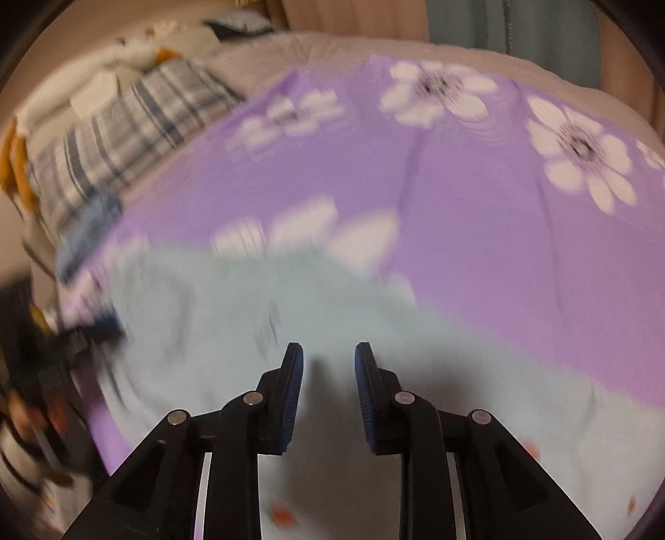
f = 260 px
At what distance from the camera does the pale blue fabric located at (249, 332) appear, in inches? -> 7.0 in
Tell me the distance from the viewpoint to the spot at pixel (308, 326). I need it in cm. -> 17.1 cm
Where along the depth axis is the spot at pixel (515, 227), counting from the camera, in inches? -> 7.3 in
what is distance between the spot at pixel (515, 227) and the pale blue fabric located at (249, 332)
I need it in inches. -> 9.6 in
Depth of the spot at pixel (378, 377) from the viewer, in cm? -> 9.1 cm
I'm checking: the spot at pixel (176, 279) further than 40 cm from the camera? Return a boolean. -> false
